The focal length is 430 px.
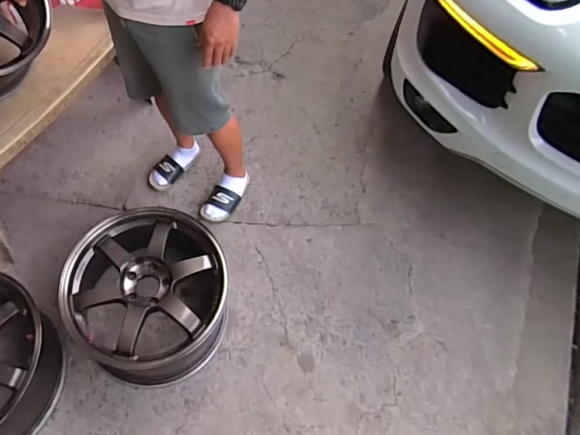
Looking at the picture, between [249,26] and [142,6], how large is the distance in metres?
1.36

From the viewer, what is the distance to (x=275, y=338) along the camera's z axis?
4.835 ft

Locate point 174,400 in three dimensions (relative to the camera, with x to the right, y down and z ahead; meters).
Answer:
(-0.361, 0.552, 1.330)

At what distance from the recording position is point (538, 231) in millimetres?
1834

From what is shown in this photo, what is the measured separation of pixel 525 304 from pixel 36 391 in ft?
5.43

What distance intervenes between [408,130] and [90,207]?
1.34 metres

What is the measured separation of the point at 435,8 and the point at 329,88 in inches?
33.20

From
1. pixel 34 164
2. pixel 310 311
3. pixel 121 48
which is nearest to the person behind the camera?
pixel 121 48

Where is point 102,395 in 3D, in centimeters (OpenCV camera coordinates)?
(-58.2, 54.7, 130.8)

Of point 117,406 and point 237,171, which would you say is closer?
point 117,406

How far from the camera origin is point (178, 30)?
1.04 m

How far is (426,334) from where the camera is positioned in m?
1.56

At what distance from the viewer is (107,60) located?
4.828 ft

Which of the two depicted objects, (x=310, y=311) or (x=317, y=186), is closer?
(x=310, y=311)

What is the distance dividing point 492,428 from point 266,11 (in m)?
2.15

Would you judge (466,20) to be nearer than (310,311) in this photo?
Yes

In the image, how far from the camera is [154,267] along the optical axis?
1322 mm

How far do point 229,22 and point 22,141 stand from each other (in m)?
0.80

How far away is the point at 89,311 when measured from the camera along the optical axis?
4.641 ft

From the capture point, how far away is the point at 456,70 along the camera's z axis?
54.32 inches

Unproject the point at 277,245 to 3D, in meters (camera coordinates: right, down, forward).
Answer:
(-0.060, 0.097, 1.650)

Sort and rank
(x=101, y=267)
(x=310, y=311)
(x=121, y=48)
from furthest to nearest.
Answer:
(x=310, y=311) → (x=101, y=267) → (x=121, y=48)

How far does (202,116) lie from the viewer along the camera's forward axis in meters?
1.27
